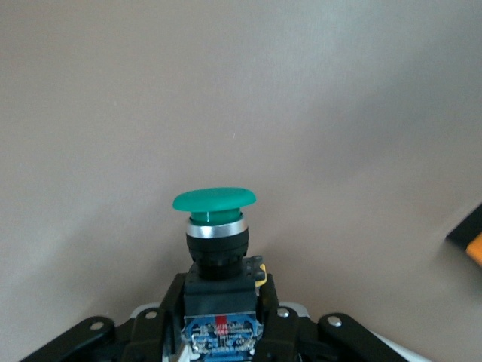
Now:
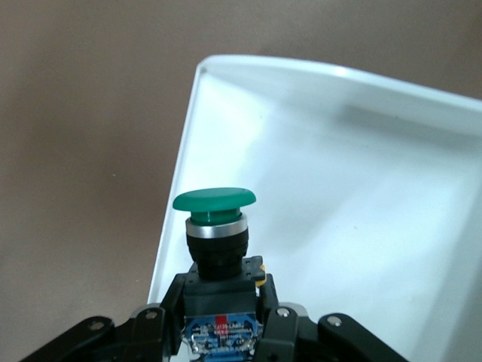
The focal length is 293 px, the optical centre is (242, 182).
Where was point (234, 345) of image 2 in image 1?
moved
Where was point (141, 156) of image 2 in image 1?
[135, 298]
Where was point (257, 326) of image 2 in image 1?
moved
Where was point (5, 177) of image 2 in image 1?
[10, 289]
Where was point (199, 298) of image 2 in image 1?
moved
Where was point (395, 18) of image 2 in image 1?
[365, 238]
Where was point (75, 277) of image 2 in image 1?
out of view
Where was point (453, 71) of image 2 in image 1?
[402, 286]
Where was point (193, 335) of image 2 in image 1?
moved
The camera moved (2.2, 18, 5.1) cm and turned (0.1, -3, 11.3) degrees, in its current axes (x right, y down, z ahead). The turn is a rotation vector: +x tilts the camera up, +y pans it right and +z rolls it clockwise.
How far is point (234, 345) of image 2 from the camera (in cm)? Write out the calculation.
Match in image 1: it moved, so can't triangulate
Depth ≈ 12.8 cm
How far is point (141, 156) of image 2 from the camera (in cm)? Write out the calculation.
Match in image 1: (135, 298)
Lens distortion: small
With the camera's turn undone = (135, 298) rotated by (-0.1, 3, -11.3) degrees = (176, 314)
Shift in y = 314 - 156 = 158 px
Pixels from centre = 314 - 182 = 132 px
Depth = (focal length × move down - pixels from centre × move ahead) / shift = (293 × 18 - 132 × 5.1) / 158 = (5274 - 673.2) / 158 = 4600.8 / 158 = 29.1 cm
